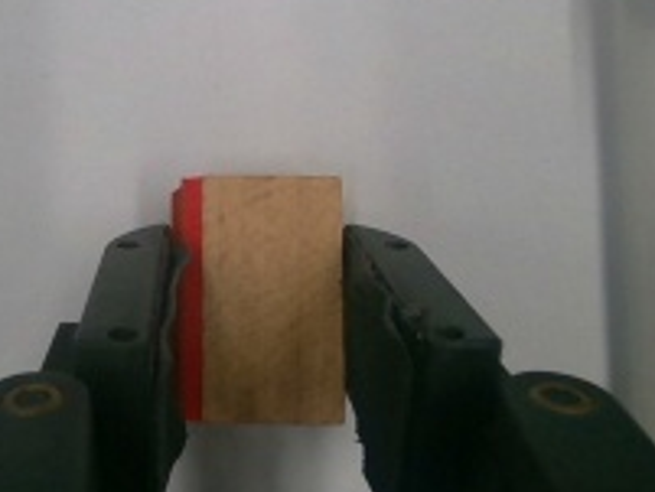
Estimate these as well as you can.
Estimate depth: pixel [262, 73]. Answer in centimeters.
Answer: 11.9 centimeters
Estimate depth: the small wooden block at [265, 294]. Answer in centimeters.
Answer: 8.7 centimeters
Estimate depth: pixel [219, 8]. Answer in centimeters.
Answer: 11.8 centimeters
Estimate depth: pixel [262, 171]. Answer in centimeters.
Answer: 11.8 centimeters
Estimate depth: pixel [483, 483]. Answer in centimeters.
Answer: 7.5 centimeters
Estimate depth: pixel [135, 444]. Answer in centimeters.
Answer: 6.9 centimeters
